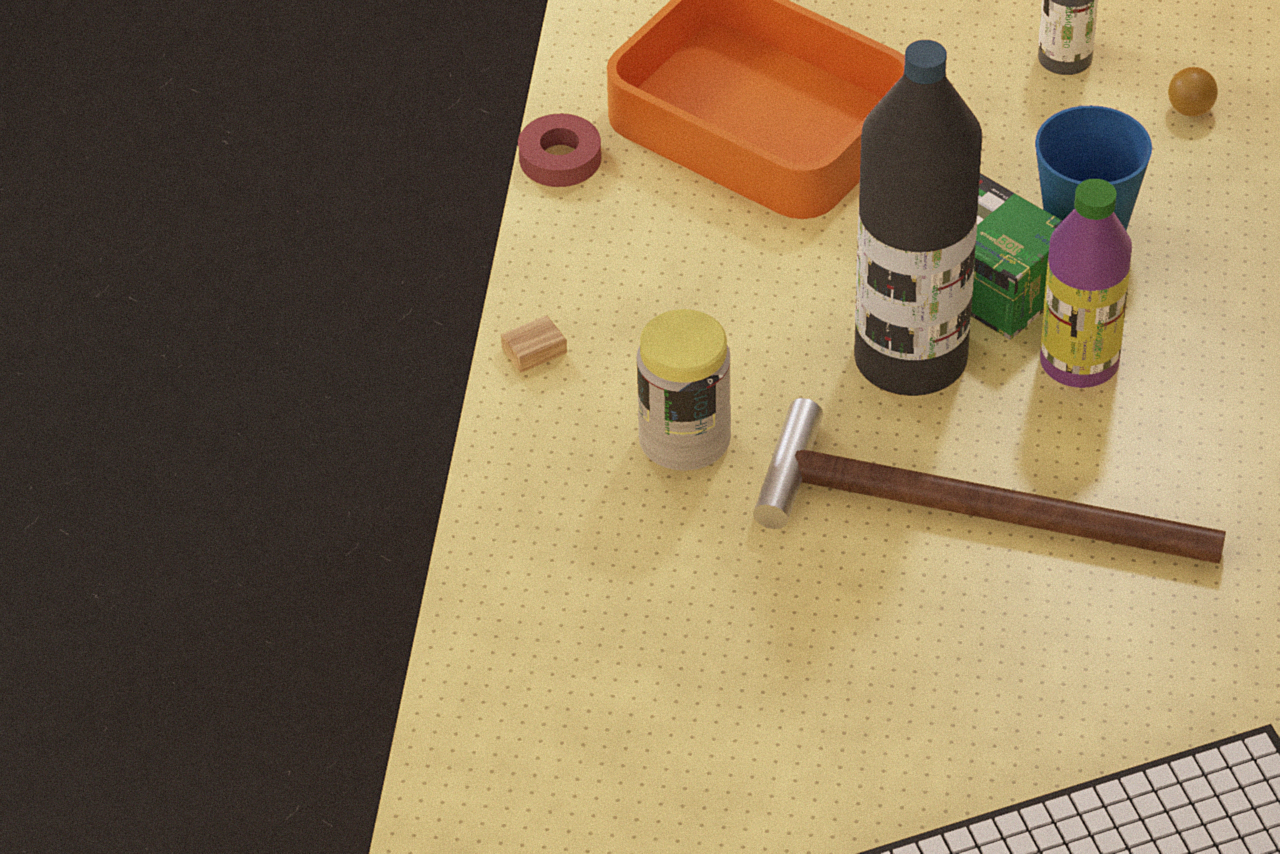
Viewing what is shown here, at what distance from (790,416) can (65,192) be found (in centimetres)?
159.0

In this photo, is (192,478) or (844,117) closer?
(844,117)

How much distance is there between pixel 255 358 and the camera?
4.058 meters

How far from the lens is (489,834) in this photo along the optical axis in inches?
103.60

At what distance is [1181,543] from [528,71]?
1.739 meters

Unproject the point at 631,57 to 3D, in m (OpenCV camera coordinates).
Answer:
(-0.007, -0.302, 3.105)

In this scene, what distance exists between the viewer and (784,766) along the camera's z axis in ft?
8.748

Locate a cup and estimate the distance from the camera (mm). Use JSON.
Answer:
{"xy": [1091, 154], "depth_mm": 3010}

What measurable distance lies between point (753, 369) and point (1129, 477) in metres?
0.302

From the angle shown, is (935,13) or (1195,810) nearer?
(1195,810)

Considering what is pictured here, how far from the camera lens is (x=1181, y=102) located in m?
3.083

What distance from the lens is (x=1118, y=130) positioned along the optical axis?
9.799 ft

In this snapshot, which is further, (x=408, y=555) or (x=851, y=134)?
(x=408, y=555)

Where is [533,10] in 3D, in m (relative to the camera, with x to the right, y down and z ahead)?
(-0.124, -0.485, 4.426)

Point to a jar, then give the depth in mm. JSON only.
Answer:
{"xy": [684, 390], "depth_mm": 2783}

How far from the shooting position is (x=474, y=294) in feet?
13.504

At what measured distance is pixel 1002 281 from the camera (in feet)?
9.521

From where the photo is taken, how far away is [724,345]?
2.788 meters

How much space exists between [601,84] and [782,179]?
0.714ft
